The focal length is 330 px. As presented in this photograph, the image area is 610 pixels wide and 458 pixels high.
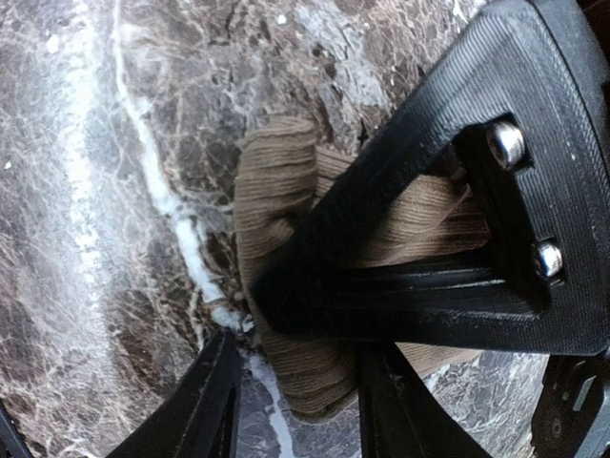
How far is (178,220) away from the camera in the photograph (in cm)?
8.1

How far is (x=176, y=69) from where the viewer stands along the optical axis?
0.074 meters

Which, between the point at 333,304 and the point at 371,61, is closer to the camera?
the point at 333,304

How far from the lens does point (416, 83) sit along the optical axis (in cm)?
9.8

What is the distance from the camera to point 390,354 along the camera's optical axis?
0.064 meters

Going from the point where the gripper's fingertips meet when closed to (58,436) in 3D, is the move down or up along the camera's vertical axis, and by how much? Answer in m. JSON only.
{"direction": "down", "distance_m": 0.042}

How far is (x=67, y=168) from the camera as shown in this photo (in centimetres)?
6.9

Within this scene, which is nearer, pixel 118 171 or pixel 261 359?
pixel 118 171

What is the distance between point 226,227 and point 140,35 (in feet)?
0.188

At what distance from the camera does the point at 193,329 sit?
0.087 meters

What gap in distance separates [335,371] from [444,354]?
5.5cm

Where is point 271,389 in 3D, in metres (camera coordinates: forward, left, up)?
(0.100, 0.008, -0.053)

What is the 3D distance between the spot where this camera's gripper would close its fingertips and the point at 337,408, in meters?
0.025

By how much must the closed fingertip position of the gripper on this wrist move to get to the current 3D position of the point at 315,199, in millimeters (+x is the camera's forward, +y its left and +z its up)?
(1, -4, 37)

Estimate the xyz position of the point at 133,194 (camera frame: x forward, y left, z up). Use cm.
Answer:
(7.6, 4.1, 0.9)

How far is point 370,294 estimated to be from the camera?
70 millimetres

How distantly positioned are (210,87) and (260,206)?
0.114 ft

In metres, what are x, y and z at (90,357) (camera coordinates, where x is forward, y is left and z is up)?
(0.078, 0.060, -0.037)

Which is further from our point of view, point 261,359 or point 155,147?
point 261,359

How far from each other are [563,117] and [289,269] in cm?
5.8

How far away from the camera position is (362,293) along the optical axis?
0.232ft

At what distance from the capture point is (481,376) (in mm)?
143

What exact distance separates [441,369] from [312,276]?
10.3cm

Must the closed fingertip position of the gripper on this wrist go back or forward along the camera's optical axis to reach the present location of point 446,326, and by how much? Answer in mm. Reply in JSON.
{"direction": "back", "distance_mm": 23}
